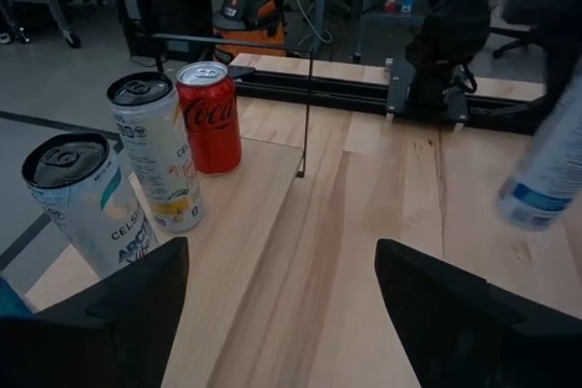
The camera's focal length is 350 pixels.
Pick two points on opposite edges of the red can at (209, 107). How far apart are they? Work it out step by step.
Physical size: about 12.5 cm
Opposite edges: (200, 63), (224, 171)
Size in the image = sqrt((224 - 200)^2 + (171 - 63)^2) = 111 px
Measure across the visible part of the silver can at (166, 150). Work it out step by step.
Physical size: about 5.1 cm
Opposite edges: (131, 160), (188, 144)
Size in the image = sqrt((188 - 131)^2 + (160 - 144)^2) = 59 px
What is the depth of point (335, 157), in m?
0.53
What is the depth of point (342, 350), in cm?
32.4
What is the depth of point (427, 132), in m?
0.56
